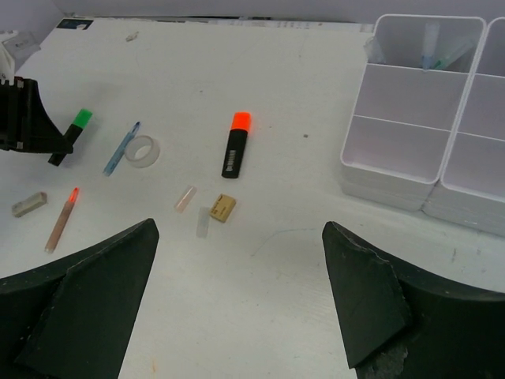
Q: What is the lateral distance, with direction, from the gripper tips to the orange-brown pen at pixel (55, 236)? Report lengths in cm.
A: 28.9 cm left, approximately.
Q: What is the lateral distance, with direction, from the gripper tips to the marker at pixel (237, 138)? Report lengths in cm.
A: 1.7 cm left, approximately.
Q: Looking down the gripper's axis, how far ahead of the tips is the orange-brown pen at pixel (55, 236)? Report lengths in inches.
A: Approx. 6.1 in.
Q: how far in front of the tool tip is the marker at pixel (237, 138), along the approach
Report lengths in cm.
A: 25.9 cm.
